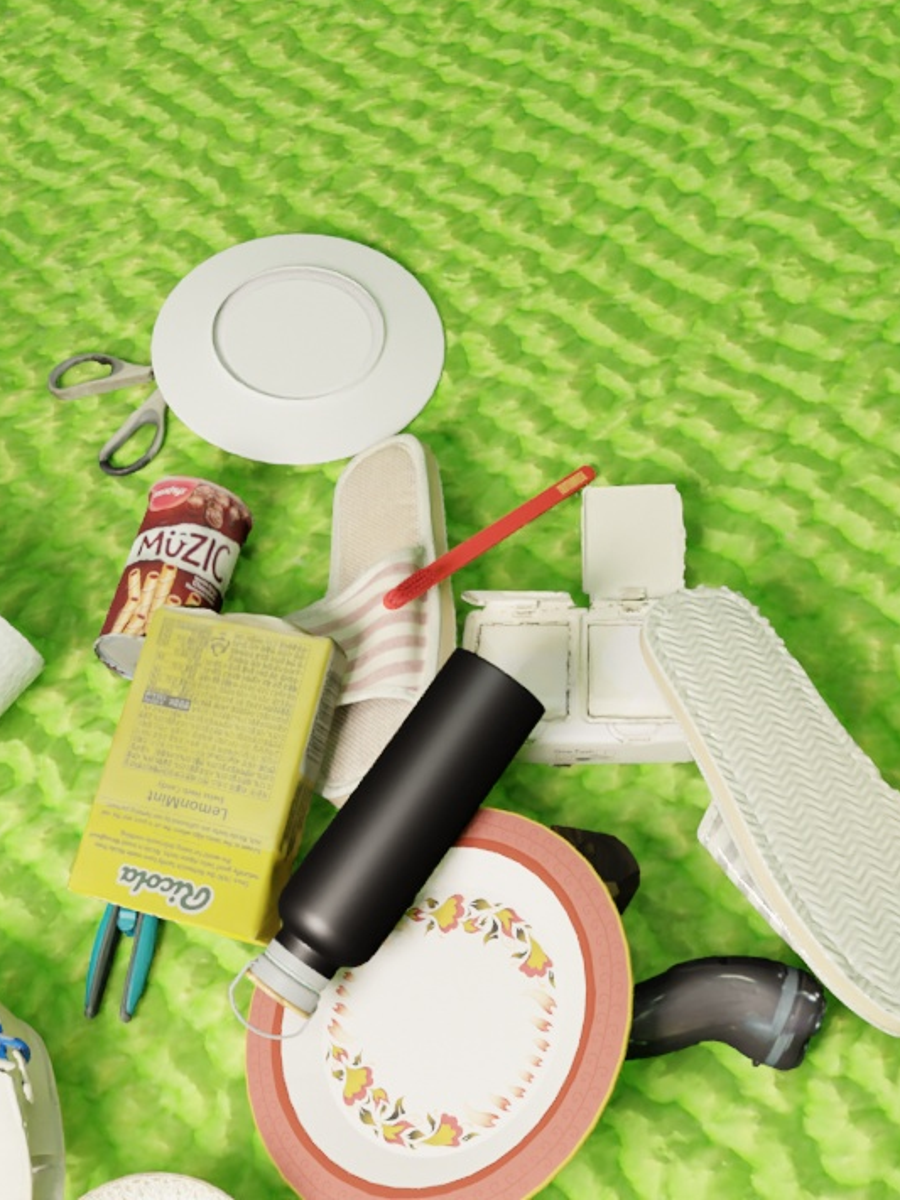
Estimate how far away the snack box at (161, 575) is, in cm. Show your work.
Opposite edges: (200, 479), (129, 678)
True span ~ 13.6 cm
Span in pixels = sqrt((200 - 129)**2 + (678 - 479)**2) = 211 px
Focal length ~ 1550 px
Depth = focal length * true span / span in pixels = 1550 * 13.6 / 211 = 99.9 cm
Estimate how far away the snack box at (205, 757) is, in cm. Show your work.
Opposite edges: (261, 617), (171, 921)
True span ~ 18.3 cm
Span in pixels = sqrt((261 - 171)**2 + (921 - 617)**2) = 317 px
Depth = focal length * true span / span in pixels = 1550 * 18.3 / 317 = 89.5 cm
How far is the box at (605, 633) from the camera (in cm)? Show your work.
Opposite edges: (592, 485), (590, 764)
True span ~ 16.6 cm
Span in pixels = sqrt((592 - 590)**2 + (764 - 485)**2) = 279 px
Depth = focal length * true span / span in pixels = 1550 * 16.6 / 279 = 92.2 cm
